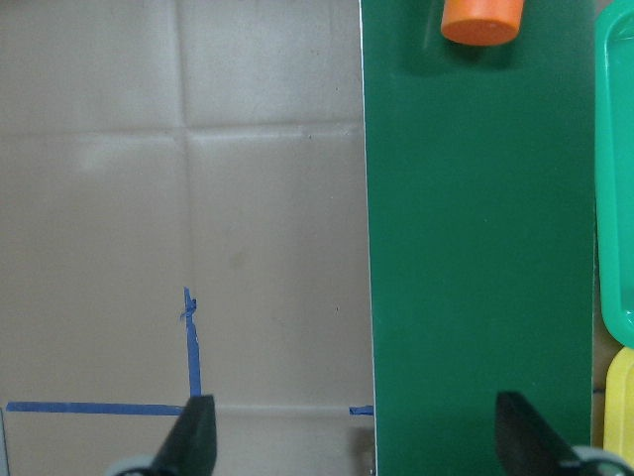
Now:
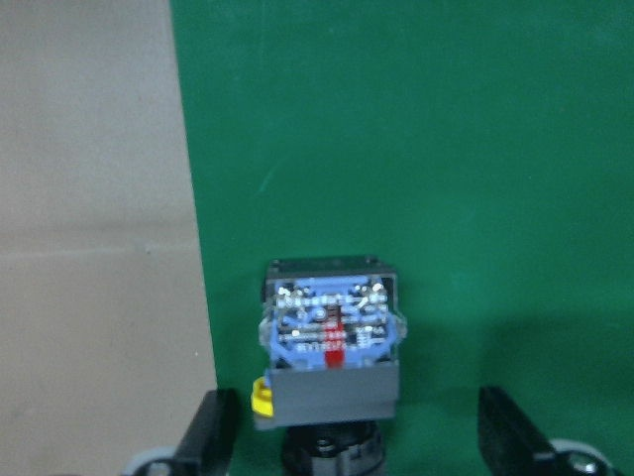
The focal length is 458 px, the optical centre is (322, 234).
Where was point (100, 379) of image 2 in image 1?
[273, 209]
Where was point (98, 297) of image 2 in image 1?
[277, 159]
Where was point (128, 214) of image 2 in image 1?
[297, 112]
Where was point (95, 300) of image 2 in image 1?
[275, 162]
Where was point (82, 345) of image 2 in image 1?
[265, 188]
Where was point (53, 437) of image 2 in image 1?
[242, 244]
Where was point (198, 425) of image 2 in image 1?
on the gripper
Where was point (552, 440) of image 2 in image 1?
on the gripper
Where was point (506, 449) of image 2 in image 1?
on the gripper
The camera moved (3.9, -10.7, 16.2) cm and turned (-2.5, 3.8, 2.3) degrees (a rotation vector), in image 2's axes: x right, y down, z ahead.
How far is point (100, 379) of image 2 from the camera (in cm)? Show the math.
In image 1: (273, 209)
Lens distortion: small
With the camera's turn undone = (273, 209) rotated by (2.5, -3.8, -2.3) degrees = (240, 191)
Parallax in y = 191 - 379 = -188 px
Pixels from centre = 191 - 234 = -43 px
Depth = (focal length × move down - pixels from centre × move ahead) / parallax = (458 × (-10.7) - (-43) × 16.2) / (-188) = (-4900.6 - (-696.6)) / (-188) = -4204 / (-188) = 22.4 cm
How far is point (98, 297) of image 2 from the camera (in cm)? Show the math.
In image 1: (277, 159)
Lens distortion: small
With the camera's turn undone = (277, 159) rotated by (2.5, -3.8, -2.3) degrees = (242, 140)
Parallax in y = 140 - 297 = -157 px
Pixels from centre = 140 - 234 = -94 px
Depth = (focal length × move down - pixels from centre × move ahead) / parallax = (458 × (-10.7) - (-94) × 16.2) / (-157) = (-4900.6 - (-1522.8)) / (-157) = -3377.8 / (-157) = 21.5 cm
